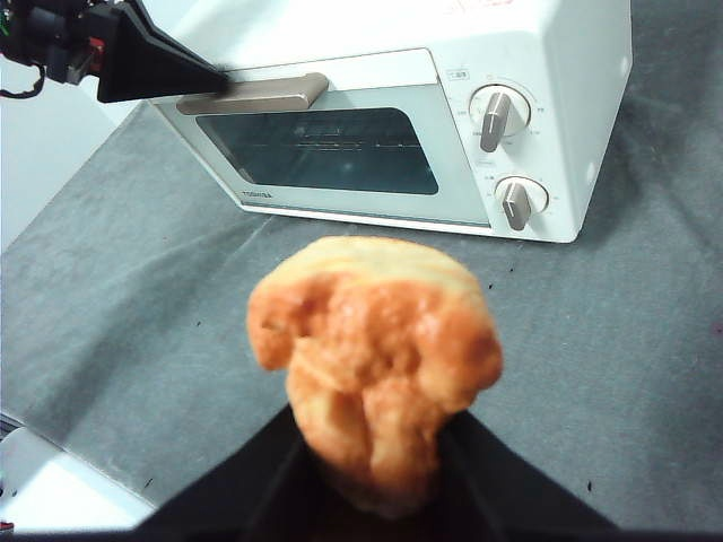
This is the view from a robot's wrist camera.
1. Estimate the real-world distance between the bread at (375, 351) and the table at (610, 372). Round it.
approx. 31 cm
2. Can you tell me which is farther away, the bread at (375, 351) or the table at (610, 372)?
the table
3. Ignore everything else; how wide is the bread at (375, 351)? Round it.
approx. 4 cm
